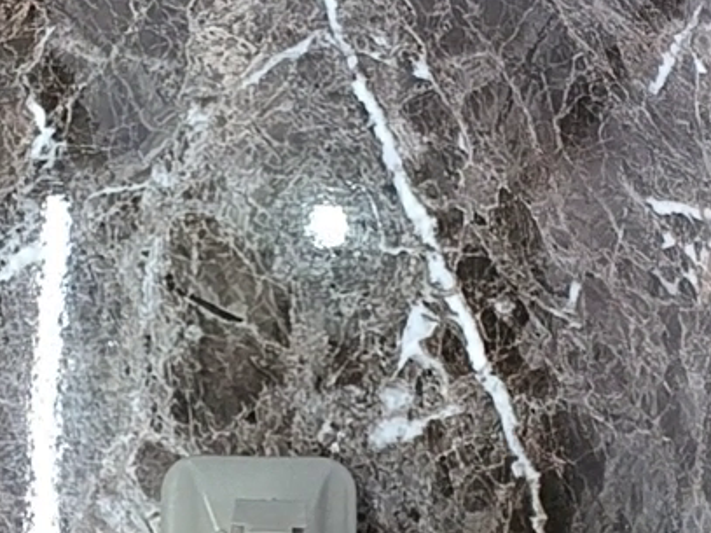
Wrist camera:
Prompt: For this photo, is the spot at (32, 21) or the spot at (159, 411) closer to the camera?
Response: The spot at (159, 411) is nearer.

Prompt: Which one is farther, camera-wise: the spot at (425, 126) or the spot at (556, 486)?
Response: The spot at (425, 126), by depth.

Prompt: Tell me the distance between the camera and the spot at (600, 359).
Response: Somewhere near 18.1 centimetres.

Prompt: depth from camera for the spot at (654, 402)
Response: Somewhere near 17.8 centimetres.

Prompt: Report the depth value at the spot at (530, 290).
Response: Approximately 18.5 centimetres.

Prompt: How far apart, point to point, are the spot at (600, 359) and the spot at (654, 402)?
Response: Roughly 2.5 centimetres in a straight line.

Prompt: I'm wondering how far the spot at (32, 21) is from the spot at (530, 290).
Response: ~20.8 centimetres

